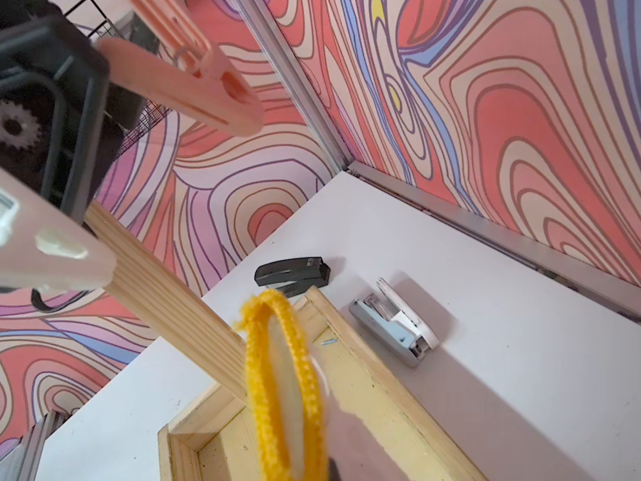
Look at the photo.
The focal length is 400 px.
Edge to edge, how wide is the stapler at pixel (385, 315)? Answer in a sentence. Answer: I'd say 4.2 centimeters.
